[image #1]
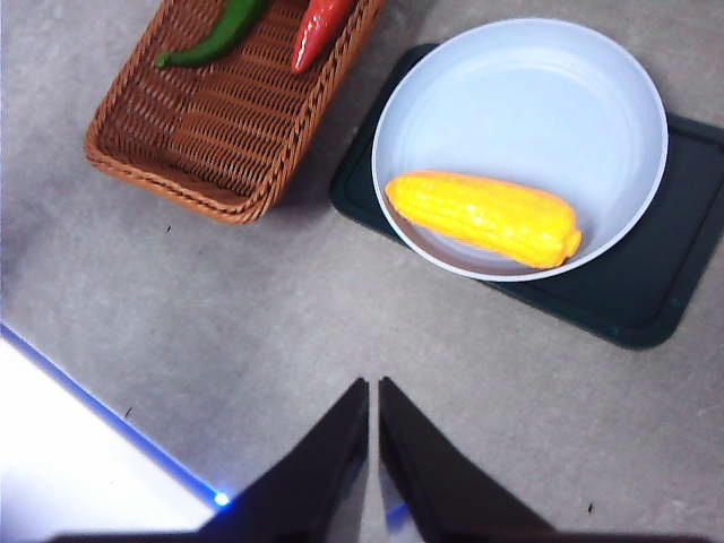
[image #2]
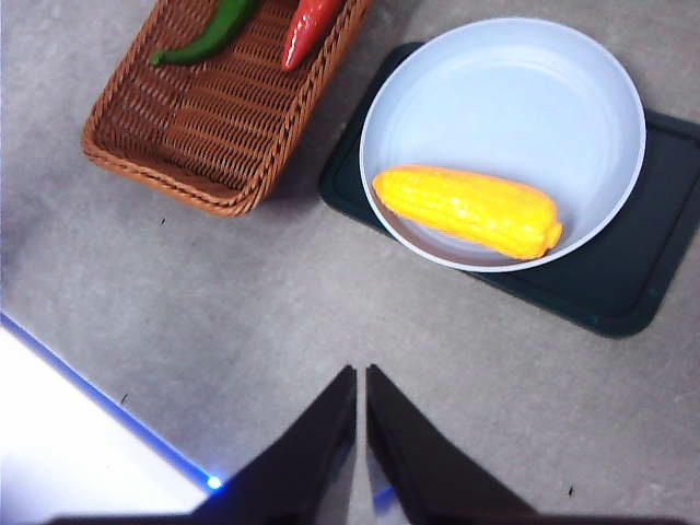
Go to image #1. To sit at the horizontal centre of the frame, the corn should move left.
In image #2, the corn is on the right.
